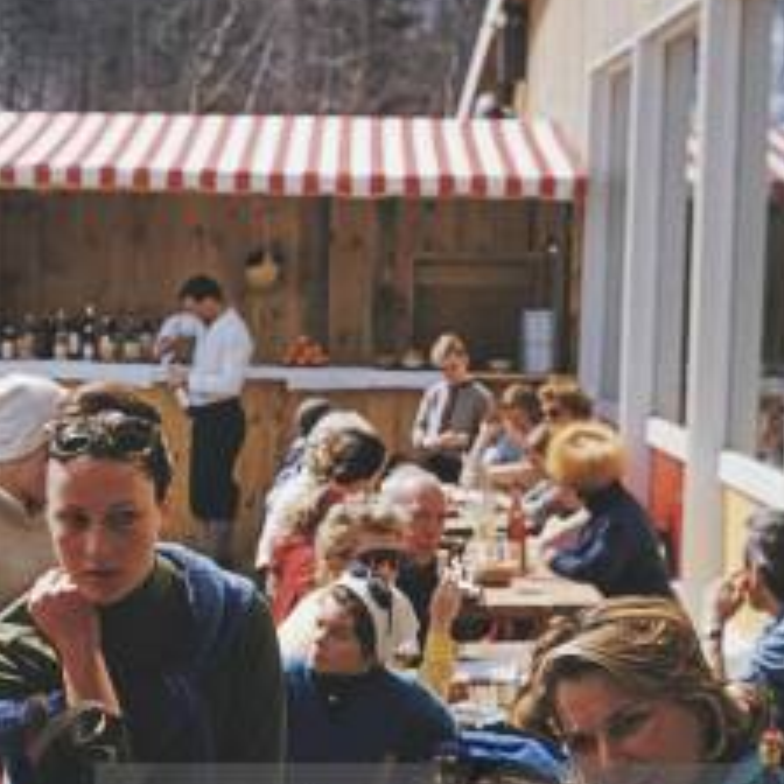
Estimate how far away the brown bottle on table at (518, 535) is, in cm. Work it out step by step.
Opposite edges: (515, 496), (518, 575)
True size ≈ 30.0 cm
Size in pixels = √((518 − 515)² + (575 − 496)²) = 79 px
Focal length ≈ 2050 px
Depth = focal length × true size ÷ size in pixels = 2050 × 30.0 ÷ 79 = 778.5 cm
